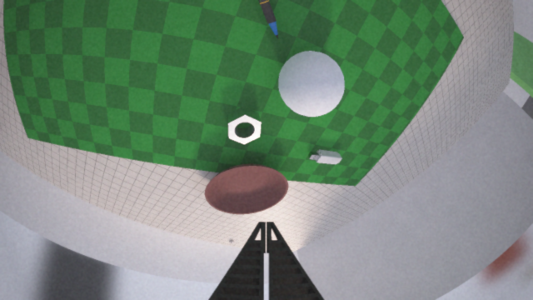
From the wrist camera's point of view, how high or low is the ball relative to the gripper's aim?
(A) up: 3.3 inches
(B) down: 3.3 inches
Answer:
A
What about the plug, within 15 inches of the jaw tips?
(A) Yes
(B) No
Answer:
A
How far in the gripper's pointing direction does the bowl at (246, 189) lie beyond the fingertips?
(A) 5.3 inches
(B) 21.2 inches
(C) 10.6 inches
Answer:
A
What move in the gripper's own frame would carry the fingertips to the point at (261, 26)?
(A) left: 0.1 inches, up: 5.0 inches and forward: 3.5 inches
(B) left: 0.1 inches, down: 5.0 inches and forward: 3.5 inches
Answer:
A
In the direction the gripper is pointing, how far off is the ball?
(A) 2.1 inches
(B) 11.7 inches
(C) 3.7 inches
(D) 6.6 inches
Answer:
A
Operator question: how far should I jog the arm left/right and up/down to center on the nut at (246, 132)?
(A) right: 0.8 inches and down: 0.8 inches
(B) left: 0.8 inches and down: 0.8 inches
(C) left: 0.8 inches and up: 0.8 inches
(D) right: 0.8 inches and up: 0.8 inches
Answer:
C
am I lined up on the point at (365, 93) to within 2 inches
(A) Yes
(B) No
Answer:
B
